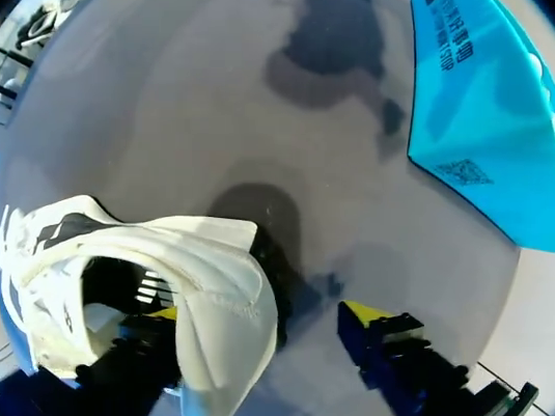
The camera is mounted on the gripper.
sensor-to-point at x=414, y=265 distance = 17 cm.
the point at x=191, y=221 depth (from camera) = 14 cm.
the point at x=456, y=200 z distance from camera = 17 cm.
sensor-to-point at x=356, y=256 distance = 16 cm.
